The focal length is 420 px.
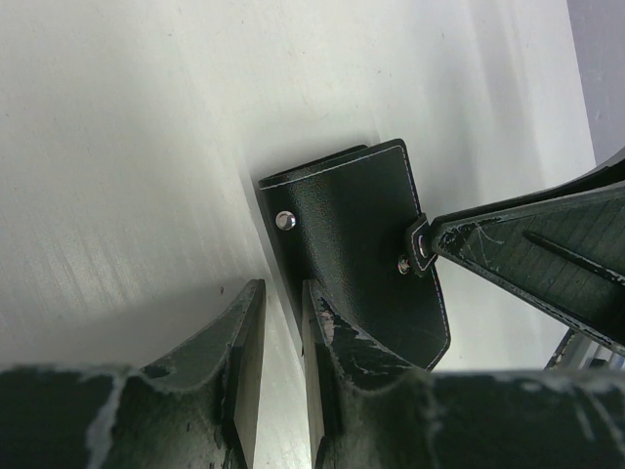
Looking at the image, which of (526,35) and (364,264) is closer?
(364,264)

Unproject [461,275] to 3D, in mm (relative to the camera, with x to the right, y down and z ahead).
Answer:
(87, 24, 254)

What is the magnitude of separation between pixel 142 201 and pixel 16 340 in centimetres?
4.9

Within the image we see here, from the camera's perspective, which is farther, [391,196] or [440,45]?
[440,45]

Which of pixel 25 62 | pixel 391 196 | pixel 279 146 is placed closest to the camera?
pixel 25 62

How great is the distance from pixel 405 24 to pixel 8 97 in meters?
0.198

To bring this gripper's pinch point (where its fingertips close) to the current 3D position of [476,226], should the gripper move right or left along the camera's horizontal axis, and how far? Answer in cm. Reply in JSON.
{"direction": "right", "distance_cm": 7.9}

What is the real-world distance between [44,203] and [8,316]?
0.097ft

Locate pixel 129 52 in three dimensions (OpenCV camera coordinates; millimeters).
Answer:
(-56, -56, 125)

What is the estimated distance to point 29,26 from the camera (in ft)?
0.350

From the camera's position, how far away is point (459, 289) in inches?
9.93

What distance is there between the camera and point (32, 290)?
0.103 metres

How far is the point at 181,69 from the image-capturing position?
13.7 cm

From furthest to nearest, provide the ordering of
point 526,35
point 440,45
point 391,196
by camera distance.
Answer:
point 526,35
point 440,45
point 391,196

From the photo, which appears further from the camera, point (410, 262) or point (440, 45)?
point (440, 45)

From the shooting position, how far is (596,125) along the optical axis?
0.508m

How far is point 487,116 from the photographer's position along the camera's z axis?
0.293 m

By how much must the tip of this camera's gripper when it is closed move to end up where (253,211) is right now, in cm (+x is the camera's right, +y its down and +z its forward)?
(-1.1, -2.7, 0.4)

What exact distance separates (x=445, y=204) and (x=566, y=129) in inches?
9.48

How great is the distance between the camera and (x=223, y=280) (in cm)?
14.2

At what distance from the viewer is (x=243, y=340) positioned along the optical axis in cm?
9.2

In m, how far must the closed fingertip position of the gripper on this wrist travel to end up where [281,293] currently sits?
0.011

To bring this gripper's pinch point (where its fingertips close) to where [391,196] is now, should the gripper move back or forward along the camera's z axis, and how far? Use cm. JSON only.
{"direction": "forward", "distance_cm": 3.6}

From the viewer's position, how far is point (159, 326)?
0.126 meters

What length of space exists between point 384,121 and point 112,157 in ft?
0.446

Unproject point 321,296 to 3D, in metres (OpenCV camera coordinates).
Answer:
(0.002, 0.018, 0.123)

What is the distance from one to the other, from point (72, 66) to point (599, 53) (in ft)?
1.844
